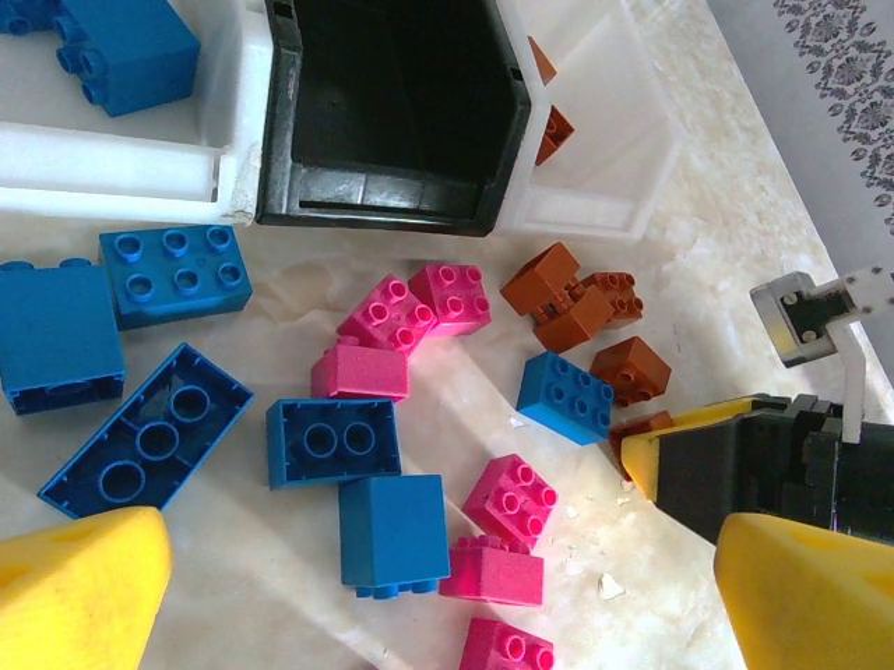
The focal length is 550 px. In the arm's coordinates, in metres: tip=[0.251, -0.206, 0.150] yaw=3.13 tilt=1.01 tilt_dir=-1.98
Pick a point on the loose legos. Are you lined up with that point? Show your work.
Loose legos: pixel (419, 316)
Going straight down, the gripper lands at: (241, 569)
Offset right in the image ≈ 0.059 m
Offset up in the image ≈ 0.111 m
Image right, in the arm's axes = (cos(yaw), sin(yaw)) = (cos(3.13), sin(3.13)) = (-1.000, 0.012)
Image up, in the arm's axes = (-sin(yaw), cos(yaw)) = (-0.012, -1.000)
Move = offset right · image right + offset up · image up = 0.059 · (-1.000, 0.012) + 0.111 · (-0.012, -1.000) = (-0.060, -0.110) m
Target = tip + move = (0.251, -0.206) + (-0.060, -0.110) = (0.191, -0.316) m
Length of the move = √((-0.060)² + (-0.110)²) = 0.125 m
Lined up (within 0.02 m)? 0.125 ≥ 0.02, so no
